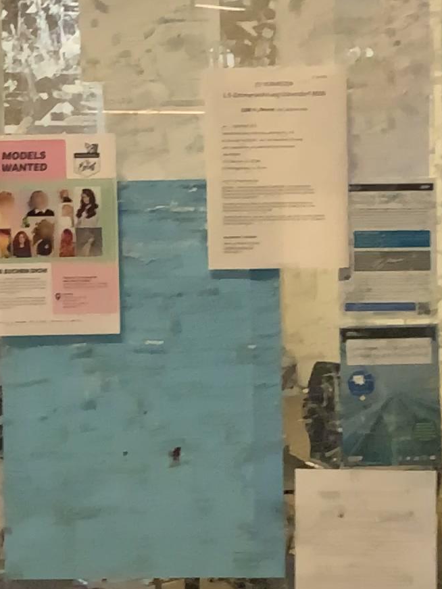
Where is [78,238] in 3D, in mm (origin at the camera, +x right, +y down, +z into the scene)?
(-210, -83, 1615)

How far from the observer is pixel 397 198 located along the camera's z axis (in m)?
1.57

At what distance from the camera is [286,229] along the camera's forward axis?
61.9 inches

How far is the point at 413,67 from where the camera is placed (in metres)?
1.55

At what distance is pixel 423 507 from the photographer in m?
1.63

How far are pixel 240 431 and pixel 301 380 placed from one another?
0.12 meters

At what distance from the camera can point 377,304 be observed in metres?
1.60

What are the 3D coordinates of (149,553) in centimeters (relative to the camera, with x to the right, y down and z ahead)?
(-11, 39, 169)

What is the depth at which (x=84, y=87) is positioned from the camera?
1613mm

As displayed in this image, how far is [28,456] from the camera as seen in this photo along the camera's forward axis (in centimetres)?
170

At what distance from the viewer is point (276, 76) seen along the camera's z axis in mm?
1553

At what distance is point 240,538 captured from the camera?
167 centimetres

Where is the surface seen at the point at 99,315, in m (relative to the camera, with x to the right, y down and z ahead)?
(-0.18, 0.03, 1.62)
